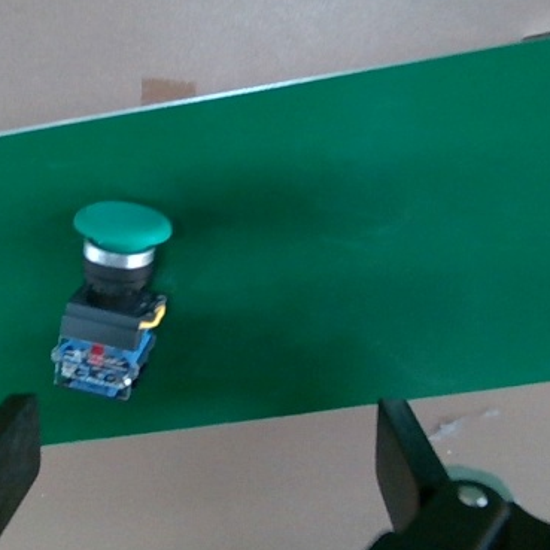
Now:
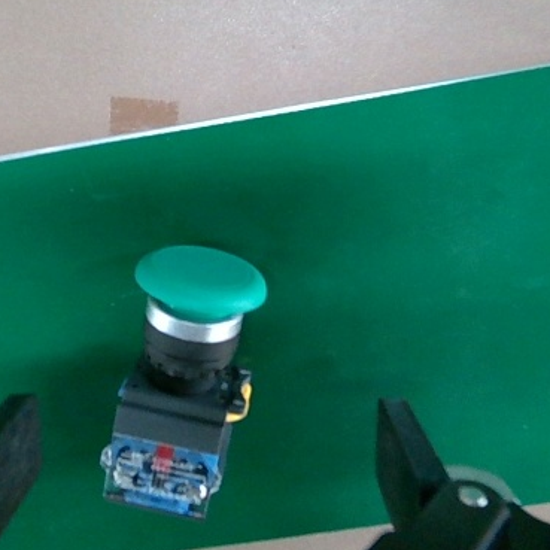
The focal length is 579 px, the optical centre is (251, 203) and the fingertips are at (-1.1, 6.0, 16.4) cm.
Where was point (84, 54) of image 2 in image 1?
[120, 44]
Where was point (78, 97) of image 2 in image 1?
[115, 78]
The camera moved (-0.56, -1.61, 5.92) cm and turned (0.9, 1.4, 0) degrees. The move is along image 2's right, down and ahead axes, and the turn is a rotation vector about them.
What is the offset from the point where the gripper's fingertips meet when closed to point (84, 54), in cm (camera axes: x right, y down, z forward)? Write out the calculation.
In image 1: (120, 44)
Lens distortion: small
Corrected for the turn = (120, 44) rotated by (-0.9, -1.4, 0) degrees = (106, 53)
Parallax in x = 106 - 84 = 22 px
Pixels from centre = 106 - 251 = -145 px
Depth = (focal length * move right - pixels from centre * move ahead) / parallax = (579 * (-0.56) - (-145) * 5.92) / 22 = (-324.24 - (-858.4)) / 22 = 534.16 / 22 = 24.3 cm
Right of the camera = (x - centre x) * depth / focal length = (84 - 251) * 24.3 / 579 = -7.0 cm
Down from the camera = (y - centre y) * depth / focal length = (54 - 203) * 24.3 / 579 = -6.3 cm
Offset = (right, down, depth) - fingertips = (-7.0, -6.3, 24.3) - (-1.1, 6.0, 16.4) = (-5.9, -12.3, 7.9) cm
Between the fingers? no
